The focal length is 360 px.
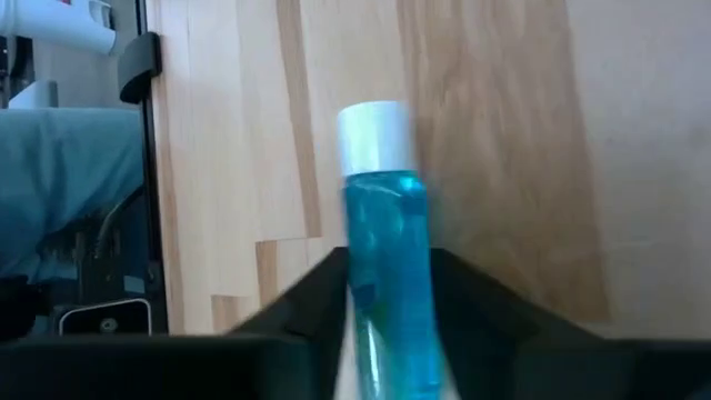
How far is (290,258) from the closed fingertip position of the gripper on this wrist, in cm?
5.3

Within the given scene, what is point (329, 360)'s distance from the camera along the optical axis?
7.7 cm

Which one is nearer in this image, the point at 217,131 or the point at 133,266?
the point at 217,131

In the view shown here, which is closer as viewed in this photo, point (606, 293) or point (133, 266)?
point (606, 293)

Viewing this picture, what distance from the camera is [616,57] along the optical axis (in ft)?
0.254

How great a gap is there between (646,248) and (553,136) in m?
0.031

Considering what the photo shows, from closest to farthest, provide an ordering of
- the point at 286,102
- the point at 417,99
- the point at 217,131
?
the point at 417,99
the point at 286,102
the point at 217,131

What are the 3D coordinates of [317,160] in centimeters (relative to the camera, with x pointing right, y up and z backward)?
(-1.5, 1.6, -13.5)

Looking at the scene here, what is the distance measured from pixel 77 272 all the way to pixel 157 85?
4.71 inches

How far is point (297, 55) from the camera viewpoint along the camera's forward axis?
141mm

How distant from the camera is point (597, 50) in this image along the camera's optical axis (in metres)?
0.079

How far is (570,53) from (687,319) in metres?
0.061

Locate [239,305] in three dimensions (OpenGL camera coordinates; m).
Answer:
(-0.055, -0.049, -0.171)

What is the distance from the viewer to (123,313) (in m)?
0.207

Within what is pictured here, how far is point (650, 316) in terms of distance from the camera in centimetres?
7.5

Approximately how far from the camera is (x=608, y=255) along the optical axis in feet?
0.261

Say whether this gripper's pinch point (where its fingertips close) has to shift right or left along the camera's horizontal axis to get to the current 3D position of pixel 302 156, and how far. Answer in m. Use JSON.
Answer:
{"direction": "left", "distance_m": 0.031}

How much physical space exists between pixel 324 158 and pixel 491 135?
0.061m

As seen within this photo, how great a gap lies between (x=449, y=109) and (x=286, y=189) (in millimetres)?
74

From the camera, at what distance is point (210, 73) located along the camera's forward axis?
0.596 feet

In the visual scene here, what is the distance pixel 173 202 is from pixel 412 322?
175 millimetres

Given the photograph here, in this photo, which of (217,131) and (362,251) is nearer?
(362,251)

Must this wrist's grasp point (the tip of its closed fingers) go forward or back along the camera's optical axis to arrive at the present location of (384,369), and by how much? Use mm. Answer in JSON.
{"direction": "back", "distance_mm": 22}

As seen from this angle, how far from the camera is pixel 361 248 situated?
0.303 ft

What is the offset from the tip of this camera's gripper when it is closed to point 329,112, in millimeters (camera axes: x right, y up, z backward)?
(-20, 51, -22)

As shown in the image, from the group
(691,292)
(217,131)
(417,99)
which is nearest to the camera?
(691,292)

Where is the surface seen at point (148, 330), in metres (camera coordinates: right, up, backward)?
(-0.124, -0.076, -0.212)
